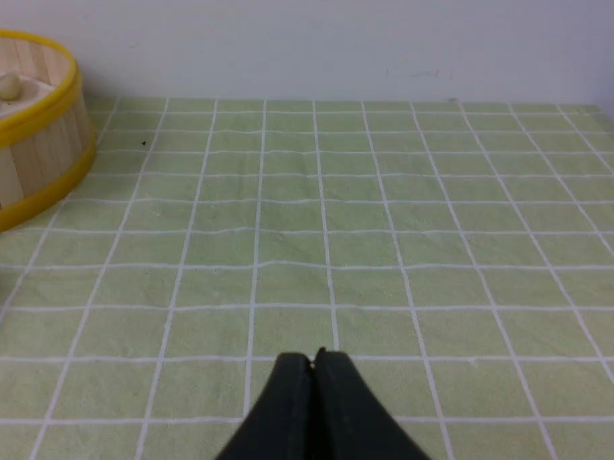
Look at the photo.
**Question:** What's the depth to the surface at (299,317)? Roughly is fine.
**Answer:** 35cm.

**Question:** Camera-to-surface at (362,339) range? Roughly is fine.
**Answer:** 34cm.

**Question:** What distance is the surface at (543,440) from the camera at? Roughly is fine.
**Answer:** 29cm.

